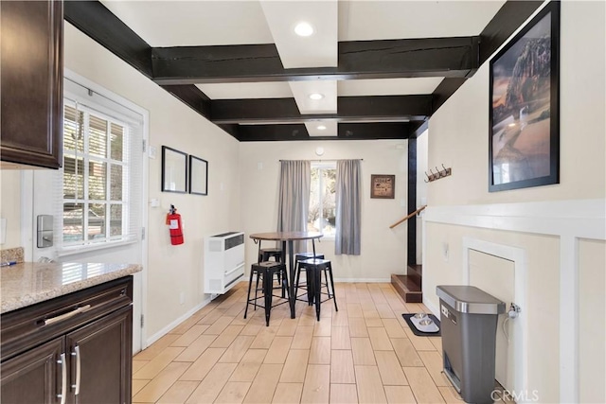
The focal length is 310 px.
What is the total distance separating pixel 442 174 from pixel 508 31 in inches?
58.3

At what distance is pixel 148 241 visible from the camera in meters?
2.64

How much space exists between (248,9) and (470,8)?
4.87 ft

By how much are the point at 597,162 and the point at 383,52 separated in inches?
65.8

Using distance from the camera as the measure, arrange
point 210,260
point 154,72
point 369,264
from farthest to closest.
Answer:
point 369,264, point 210,260, point 154,72

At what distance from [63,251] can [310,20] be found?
2.07m

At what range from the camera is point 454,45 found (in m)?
2.42

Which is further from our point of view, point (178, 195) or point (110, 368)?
point (178, 195)

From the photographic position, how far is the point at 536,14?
5.49 feet

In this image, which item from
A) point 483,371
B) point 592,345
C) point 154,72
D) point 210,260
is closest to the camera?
point 592,345

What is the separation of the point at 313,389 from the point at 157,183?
2.14 m

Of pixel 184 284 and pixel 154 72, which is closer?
pixel 154 72

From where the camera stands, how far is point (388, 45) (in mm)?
2453

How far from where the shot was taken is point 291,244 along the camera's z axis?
3645mm

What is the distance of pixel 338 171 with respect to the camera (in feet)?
16.4

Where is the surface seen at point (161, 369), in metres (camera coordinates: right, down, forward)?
(-1.07, 1.27, 2.32)

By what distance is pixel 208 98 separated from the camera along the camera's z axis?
3.82 metres

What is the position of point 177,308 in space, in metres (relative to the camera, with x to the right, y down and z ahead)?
(-1.30, 1.11, 3.16)

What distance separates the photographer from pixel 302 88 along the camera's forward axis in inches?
117

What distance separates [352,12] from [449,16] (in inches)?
27.1

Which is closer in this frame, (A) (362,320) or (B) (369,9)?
(B) (369,9)

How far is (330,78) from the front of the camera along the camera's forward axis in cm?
258

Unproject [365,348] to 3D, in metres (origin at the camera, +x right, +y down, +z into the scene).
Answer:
(0.55, 1.28, 2.67)
